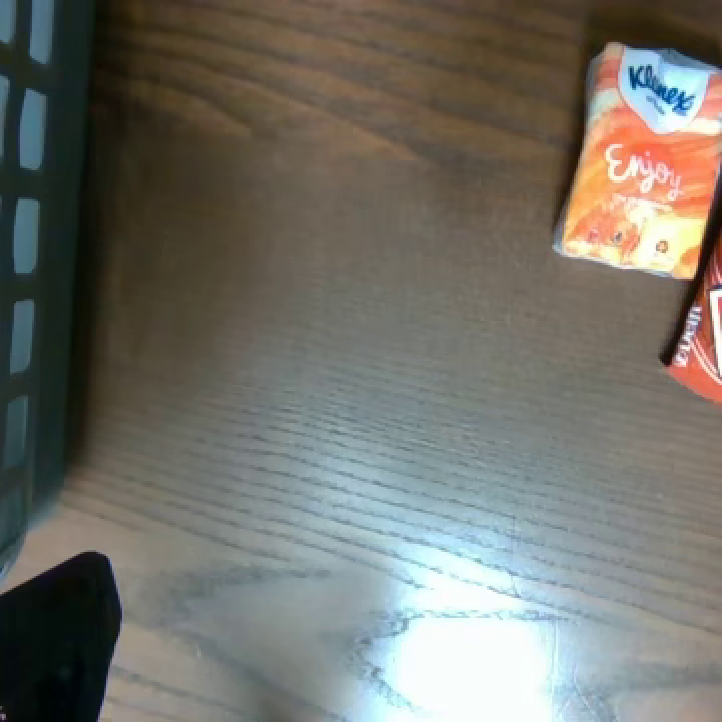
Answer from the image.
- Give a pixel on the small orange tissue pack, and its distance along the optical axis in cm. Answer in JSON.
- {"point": [642, 157], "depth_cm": 22.6}
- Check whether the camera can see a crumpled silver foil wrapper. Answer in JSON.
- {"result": false}
